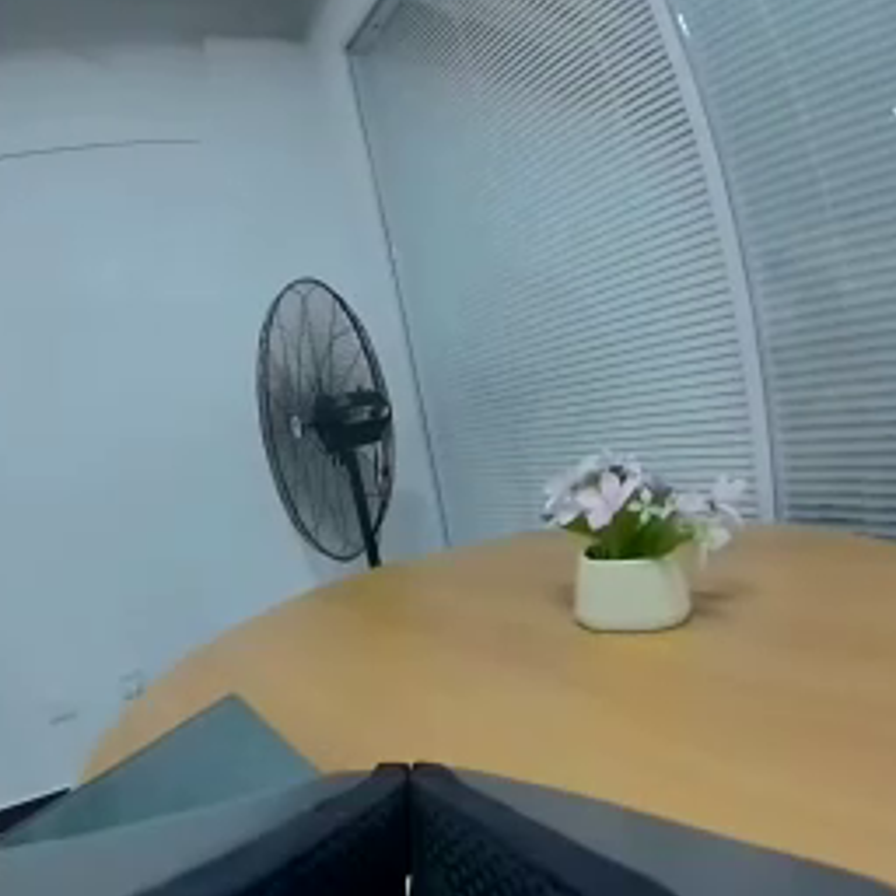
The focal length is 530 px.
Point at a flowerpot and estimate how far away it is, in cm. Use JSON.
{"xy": [621, 593], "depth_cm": 51.5}
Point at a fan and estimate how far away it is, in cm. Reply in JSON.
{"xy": [323, 407], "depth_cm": 142.2}
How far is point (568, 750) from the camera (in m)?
0.357
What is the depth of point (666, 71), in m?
0.745
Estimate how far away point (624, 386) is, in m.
1.046
